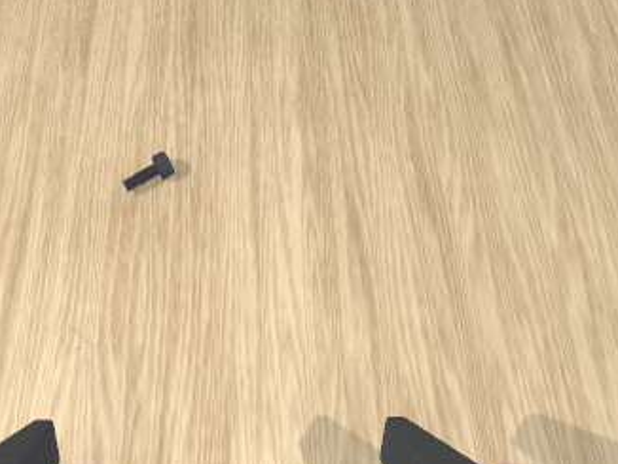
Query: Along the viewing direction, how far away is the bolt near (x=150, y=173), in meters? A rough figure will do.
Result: Looking through the camera, the bolt near (x=150, y=173) is about 0.26 m away.
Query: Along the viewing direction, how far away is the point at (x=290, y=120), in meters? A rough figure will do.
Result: Looking through the camera, the point at (x=290, y=120) is about 0.30 m away.
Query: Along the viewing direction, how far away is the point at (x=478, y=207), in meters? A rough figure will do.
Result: Looking through the camera, the point at (x=478, y=207) is about 0.29 m away.
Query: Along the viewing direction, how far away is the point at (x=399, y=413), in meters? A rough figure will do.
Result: Looking through the camera, the point at (x=399, y=413) is about 0.22 m away.
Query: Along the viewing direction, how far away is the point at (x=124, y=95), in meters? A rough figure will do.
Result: Looking through the camera, the point at (x=124, y=95) is about 0.30 m away.
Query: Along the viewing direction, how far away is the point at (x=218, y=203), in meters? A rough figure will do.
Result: Looking through the camera, the point at (x=218, y=203) is about 0.27 m away.
